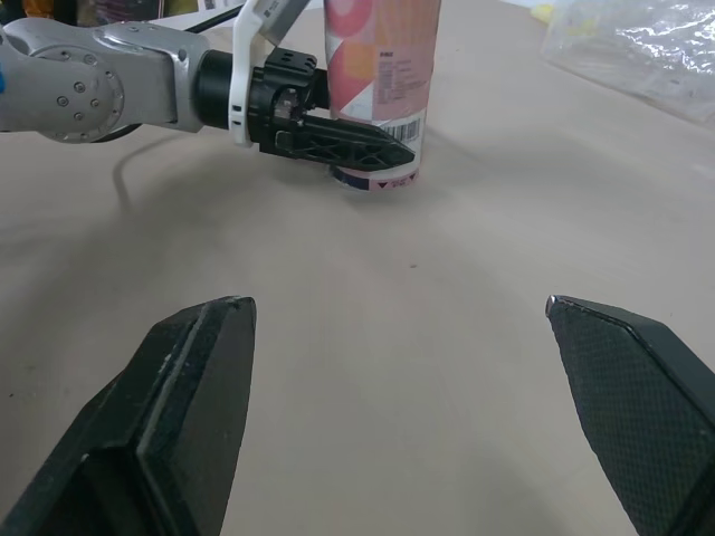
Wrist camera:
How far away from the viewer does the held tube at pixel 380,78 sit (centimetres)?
25.0 cm.
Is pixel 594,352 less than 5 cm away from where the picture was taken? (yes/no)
No.
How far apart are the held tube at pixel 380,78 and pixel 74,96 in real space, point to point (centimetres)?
16.7 cm.
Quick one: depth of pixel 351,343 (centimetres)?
18.6 cm.
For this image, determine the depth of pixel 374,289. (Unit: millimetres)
209 mm.
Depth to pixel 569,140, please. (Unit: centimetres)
31.7 cm.
